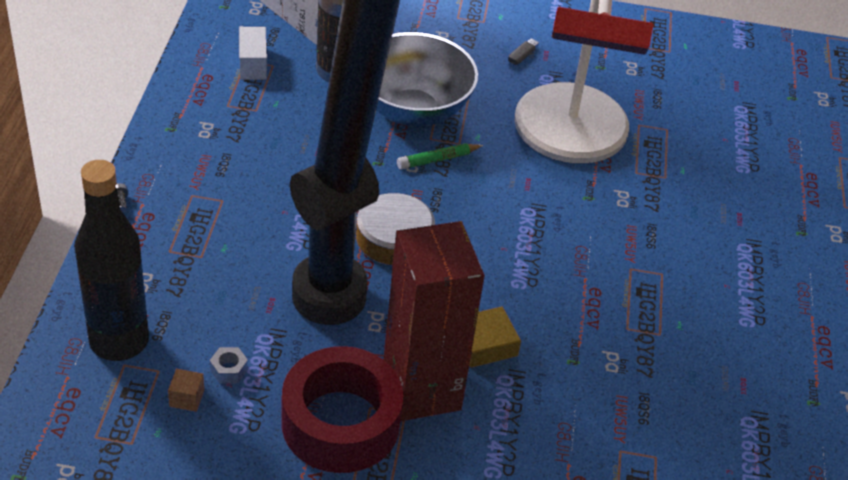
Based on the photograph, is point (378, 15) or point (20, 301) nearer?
point (378, 15)

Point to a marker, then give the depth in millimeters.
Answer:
(436,155), 1556 millimeters

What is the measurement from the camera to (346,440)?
1.22 meters

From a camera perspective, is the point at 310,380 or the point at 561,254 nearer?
the point at 310,380

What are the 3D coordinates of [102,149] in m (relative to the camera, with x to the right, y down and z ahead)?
(-0.593, -0.167, 2.456)

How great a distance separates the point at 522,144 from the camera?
5.253ft

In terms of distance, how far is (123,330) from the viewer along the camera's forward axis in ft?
4.24

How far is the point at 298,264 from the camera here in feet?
4.57

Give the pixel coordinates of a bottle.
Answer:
(110, 269)

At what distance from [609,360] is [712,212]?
0.27 m

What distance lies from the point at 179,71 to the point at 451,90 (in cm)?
33.6

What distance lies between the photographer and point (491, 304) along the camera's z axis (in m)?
1.42

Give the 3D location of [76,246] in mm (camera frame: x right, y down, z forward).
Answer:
(-322, 6, 1232)

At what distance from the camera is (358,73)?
1.13m

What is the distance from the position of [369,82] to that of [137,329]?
363 millimetres

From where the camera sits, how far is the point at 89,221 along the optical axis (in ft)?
3.96

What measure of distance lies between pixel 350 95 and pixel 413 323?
0.694 feet

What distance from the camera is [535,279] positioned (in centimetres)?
144.8

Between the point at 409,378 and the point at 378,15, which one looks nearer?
the point at 378,15
